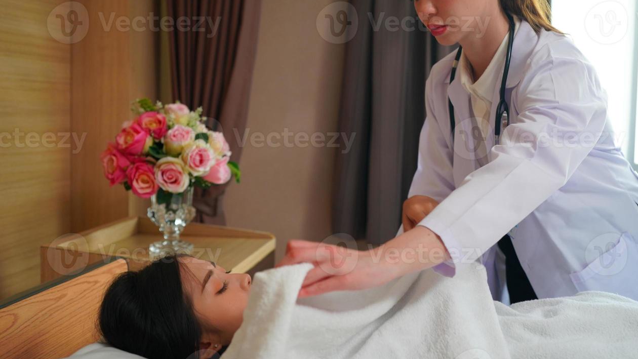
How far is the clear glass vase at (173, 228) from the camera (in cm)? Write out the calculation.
Edges: (193, 189), (151, 259)
Actual size ≈ 32.1 cm
Size in the image = √((193 - 151)² + (259 - 189)²) = 82 px
Focal length ≈ 550 px
Distance = focal length · actual size / size in the image = 550 · 32.1 / 82 = 215.3 cm
